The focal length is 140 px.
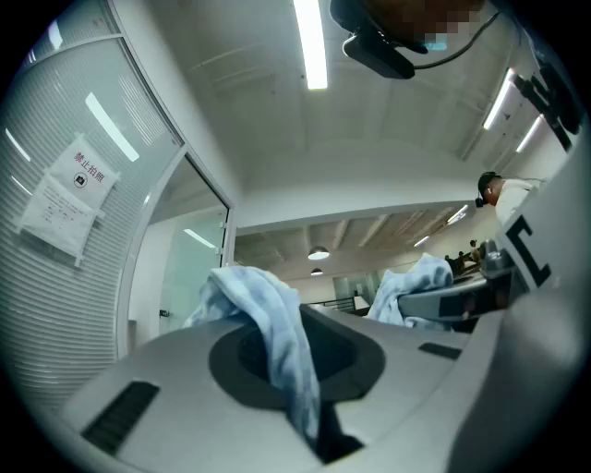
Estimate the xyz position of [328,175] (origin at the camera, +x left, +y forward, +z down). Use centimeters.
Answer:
(-50.0, 197.9, -93.2)

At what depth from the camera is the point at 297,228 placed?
4.83m

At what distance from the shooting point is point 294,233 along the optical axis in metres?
5.10

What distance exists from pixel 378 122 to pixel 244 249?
6.03m

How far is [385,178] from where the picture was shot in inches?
71.24

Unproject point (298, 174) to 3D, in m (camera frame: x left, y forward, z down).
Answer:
(-0.054, 2.066, -0.976)

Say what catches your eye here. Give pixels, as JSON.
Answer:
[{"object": "garment", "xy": [277, 338]}]

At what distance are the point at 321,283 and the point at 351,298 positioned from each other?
1624mm

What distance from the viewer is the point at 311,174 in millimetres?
2032

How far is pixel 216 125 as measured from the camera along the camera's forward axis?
132.8cm

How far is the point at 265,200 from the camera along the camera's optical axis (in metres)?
1.93

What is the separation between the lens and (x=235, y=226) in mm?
1715

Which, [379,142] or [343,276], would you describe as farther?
[343,276]

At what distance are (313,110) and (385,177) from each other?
4.943ft

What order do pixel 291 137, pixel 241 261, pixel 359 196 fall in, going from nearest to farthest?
pixel 359 196, pixel 291 137, pixel 241 261

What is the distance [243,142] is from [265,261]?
5854 mm

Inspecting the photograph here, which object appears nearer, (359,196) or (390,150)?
(359,196)

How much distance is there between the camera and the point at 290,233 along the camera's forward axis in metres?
5.07
